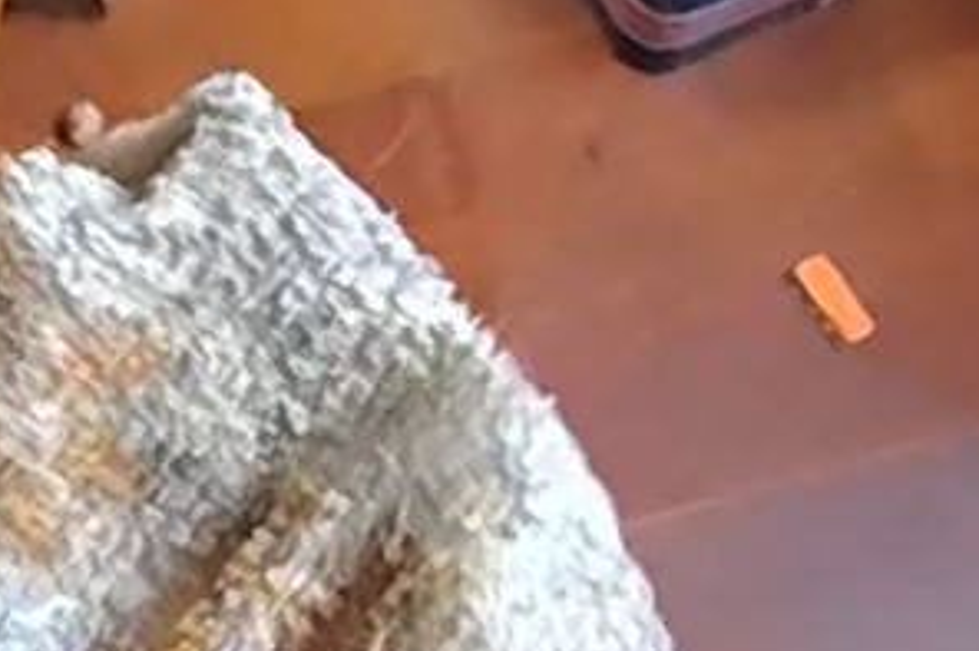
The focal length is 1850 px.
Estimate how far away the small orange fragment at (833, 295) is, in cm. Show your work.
Edges: (804, 258), (862, 344)
Physical size: about 3.0 cm
Size in the image = sqrt((862 - 804)^2 + (344 - 258)^2) = 104 px
Distance from the camera = focal length * physical size / size in the image = 1850 * 3.0 / 104 = 53.4 cm
